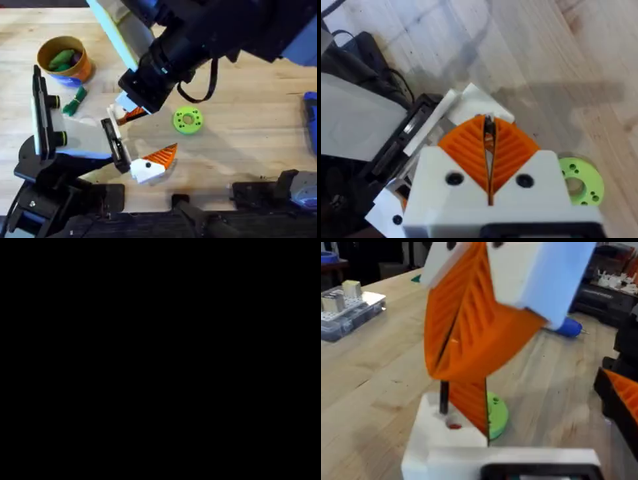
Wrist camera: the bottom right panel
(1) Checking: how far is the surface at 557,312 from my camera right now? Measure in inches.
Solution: 4.7 in
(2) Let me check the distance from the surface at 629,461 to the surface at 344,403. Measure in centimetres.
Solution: 42.1 cm
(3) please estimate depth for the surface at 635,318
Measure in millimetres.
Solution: 401 mm
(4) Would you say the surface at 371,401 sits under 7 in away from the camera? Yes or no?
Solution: no
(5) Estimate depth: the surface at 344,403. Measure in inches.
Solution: 14.1 in
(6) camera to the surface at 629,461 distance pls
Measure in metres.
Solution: 0.335 m
